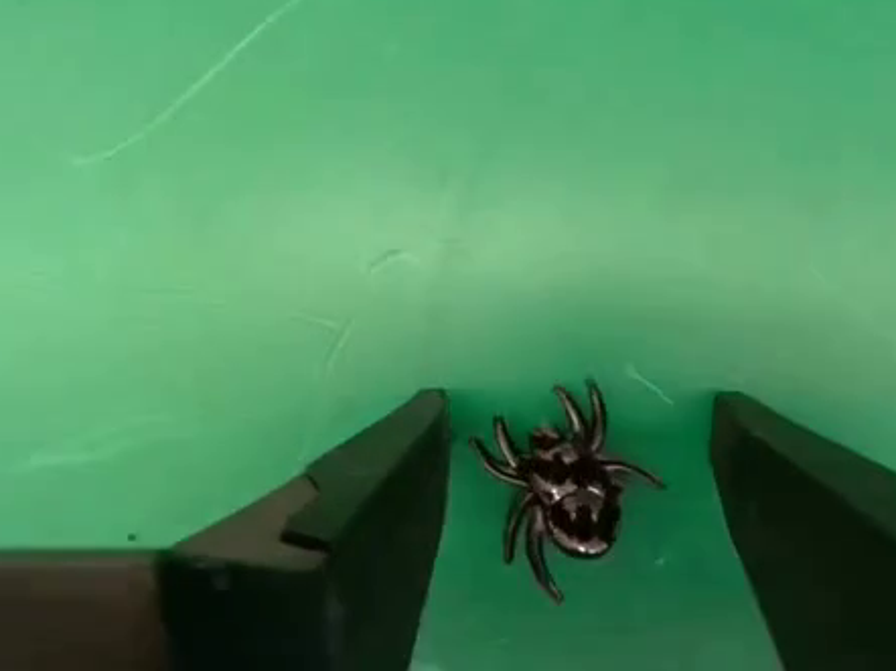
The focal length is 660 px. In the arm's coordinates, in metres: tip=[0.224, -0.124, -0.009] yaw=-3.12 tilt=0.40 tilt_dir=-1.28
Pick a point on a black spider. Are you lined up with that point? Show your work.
Black spider: pixel (562, 493)
Where the gripper would land: (589, 419)
Error right in the picture: about -0.004 m
Error up in the picture: about -0.012 m
Picture right, in the arm's axes = (cos(yaw), sin(yaw)) = (cos(-3.12), sin(-3.12)) = (-1.000, -0.022)
Picture up, in the arm's axes = (-sin(yaw), cos(yaw)) = (0.022, -1.000)
Move = error right * picture right + error up * picture up = -0.004 * (-1.000, -0.022) + (-0.012) * (0.022, -1.000) = (0.004, 0.012) m
Goal = tip + move = (0.224, -0.124) + (0.004, 0.012) = (0.228, -0.112) m
Distance to move = sqrt(0.004^2 + 0.012^2) = 0.013 m
Lined up (within 0.02 m)? 0.013 < 0.02, so yes
